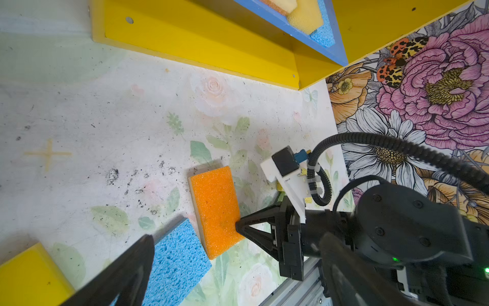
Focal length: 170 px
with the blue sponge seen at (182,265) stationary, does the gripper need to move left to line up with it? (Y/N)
Y

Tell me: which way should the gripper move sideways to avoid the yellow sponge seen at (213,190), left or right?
Right

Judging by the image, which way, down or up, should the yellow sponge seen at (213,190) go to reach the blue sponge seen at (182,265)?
Down

